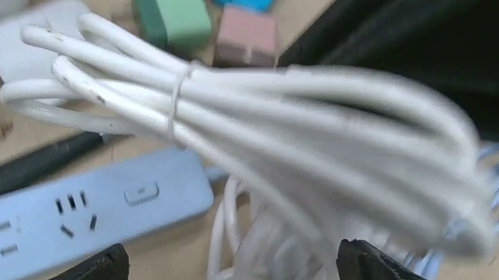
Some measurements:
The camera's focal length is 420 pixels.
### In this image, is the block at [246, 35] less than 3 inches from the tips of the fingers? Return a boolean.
false

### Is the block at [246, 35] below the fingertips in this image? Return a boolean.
false

